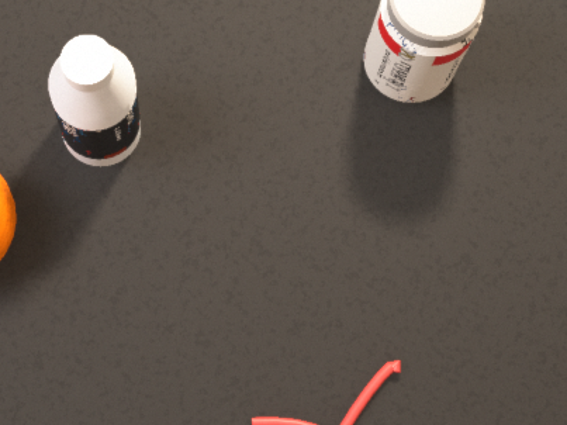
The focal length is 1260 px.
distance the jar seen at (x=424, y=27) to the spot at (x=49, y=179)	256 mm.
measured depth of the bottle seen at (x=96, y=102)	719 mm.
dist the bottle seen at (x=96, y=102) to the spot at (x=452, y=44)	211 mm.
